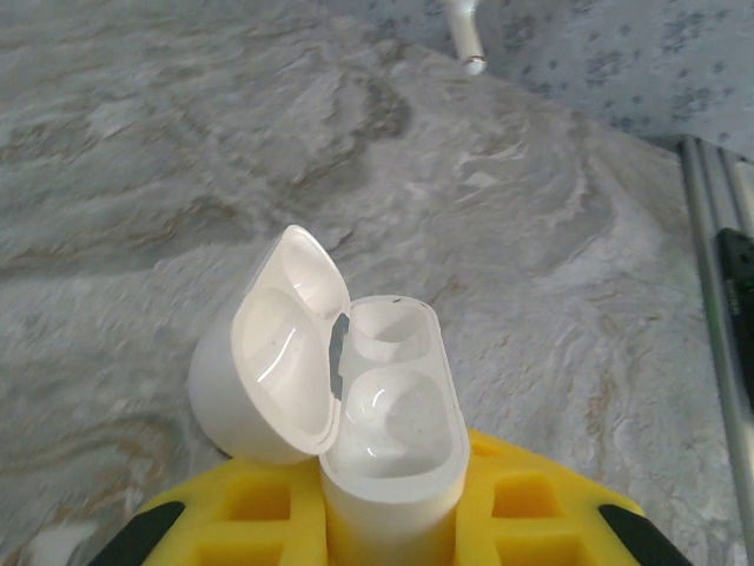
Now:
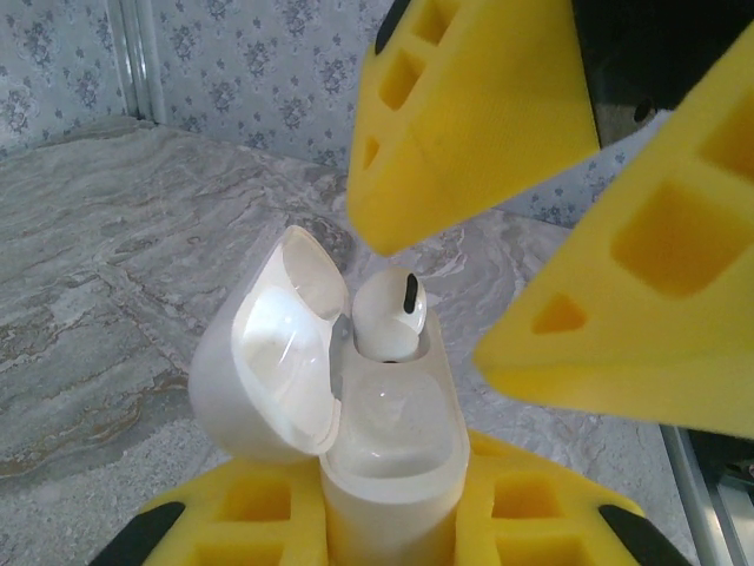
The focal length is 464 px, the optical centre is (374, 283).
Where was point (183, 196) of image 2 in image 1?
[232, 34]
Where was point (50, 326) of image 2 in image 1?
[86, 133]
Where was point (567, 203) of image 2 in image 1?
[642, 115]
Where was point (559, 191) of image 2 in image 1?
[636, 99]
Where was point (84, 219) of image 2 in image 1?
[126, 38]
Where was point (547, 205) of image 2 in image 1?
[619, 115]
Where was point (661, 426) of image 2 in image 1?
[711, 340]
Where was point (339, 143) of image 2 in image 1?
[404, 11]
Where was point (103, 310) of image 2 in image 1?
[142, 127]
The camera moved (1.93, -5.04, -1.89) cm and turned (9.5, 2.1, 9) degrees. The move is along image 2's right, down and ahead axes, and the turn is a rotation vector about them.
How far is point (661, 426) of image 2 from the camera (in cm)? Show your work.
In image 1: (711, 340)
Lens distortion: small
Corrected for the turn = (711, 340) rotated by (-9.5, -2.1, -9) degrees = (704, 365)
Parallax in y = 365 - 426 = -61 px
Pixels from centre = 365 - 283 = 82 px
Depth = (focal length · move down - pixels from centre · move ahead) / parallax = (464 · (-5.04) - 82 · (-1.89)) / (-61) = (-2338.56 - (-154.98)) / (-61) = -2183.58 / (-61) = 35.8 cm
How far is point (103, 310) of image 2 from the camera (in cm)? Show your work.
In image 1: (142, 127)
Lens distortion: small
Corrected for the turn = (142, 127) rotated by (-9.5, -2.1, -9) degrees = (113, 245)
Parallax in y = 245 - 310 = -65 px
Pixels from centre = 245 - 283 = -38 px
Depth = (focal length · move down - pixels from centre · move ahead) / parallax = (464 · (-5.04) - (-38) · (-1.89)) / (-65) = (-2338.56 - 71.82) / (-65) = -2410.38 / (-65) = 37.1 cm
